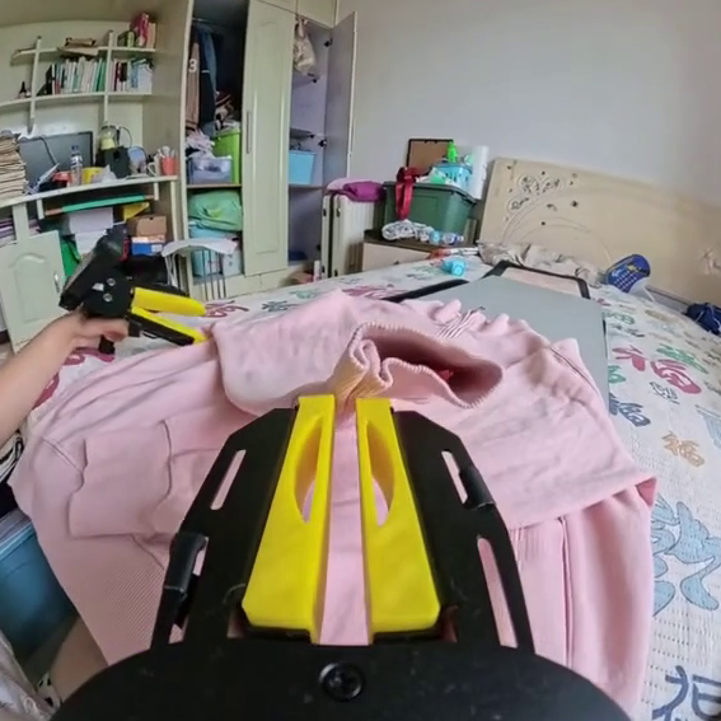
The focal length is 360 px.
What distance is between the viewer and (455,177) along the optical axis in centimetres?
241.4

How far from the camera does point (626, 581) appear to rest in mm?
203

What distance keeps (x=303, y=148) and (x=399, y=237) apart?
5.811 feet

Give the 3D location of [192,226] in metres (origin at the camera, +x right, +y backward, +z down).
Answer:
(-1.347, -2.656, -1.122)

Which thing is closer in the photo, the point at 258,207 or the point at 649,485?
the point at 649,485

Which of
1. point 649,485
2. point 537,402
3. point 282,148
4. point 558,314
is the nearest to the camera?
point 649,485

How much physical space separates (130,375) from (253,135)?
9.816 ft

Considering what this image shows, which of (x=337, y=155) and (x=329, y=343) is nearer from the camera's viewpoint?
(x=329, y=343)

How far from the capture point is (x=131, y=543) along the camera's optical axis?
225mm

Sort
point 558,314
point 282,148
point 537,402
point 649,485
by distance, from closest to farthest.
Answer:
point 649,485
point 537,402
point 558,314
point 282,148

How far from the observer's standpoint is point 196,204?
261.4 centimetres

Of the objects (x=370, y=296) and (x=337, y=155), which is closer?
(x=370, y=296)

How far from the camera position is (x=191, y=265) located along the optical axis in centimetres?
261.9

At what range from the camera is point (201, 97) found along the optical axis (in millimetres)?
2285

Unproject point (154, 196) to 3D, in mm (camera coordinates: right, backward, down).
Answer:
(-1538, -2337, -1295)

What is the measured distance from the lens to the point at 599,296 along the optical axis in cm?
156.2

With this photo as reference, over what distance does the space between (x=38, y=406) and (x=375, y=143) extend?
336.8 centimetres

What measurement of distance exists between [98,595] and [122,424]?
7.72 inches

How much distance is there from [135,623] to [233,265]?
318.3 centimetres

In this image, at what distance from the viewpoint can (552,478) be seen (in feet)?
0.996

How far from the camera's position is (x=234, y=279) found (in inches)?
118.92

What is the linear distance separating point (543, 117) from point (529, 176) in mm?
490

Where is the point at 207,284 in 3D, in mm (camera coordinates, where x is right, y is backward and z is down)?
(-1268, -2830, -665)
